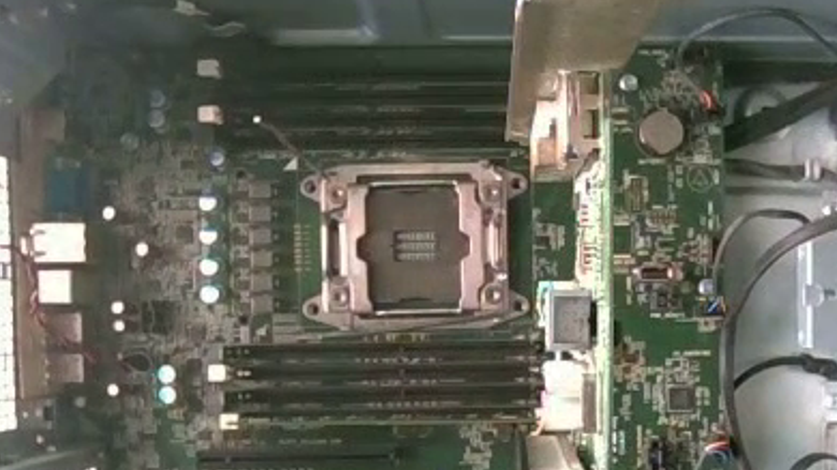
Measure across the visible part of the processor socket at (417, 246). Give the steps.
Actual size: about 8.4 cm
Edges: (324, 248), (508, 245)
Apparent size = sqrt((508 - 324)^2 + (248 - 245)^2) = 184 px
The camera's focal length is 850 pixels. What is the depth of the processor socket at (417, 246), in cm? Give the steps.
Depth = focal length * actual size / apparent size = 850 * 8.4 / 184 = 38.8 cm
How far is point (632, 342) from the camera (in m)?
0.394
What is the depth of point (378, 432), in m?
0.388
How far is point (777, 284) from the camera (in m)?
0.401
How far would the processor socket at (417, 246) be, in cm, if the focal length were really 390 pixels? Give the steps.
Depth = focal length * actual size / apparent size = 390 * 8.4 / 184 = 17.8 cm
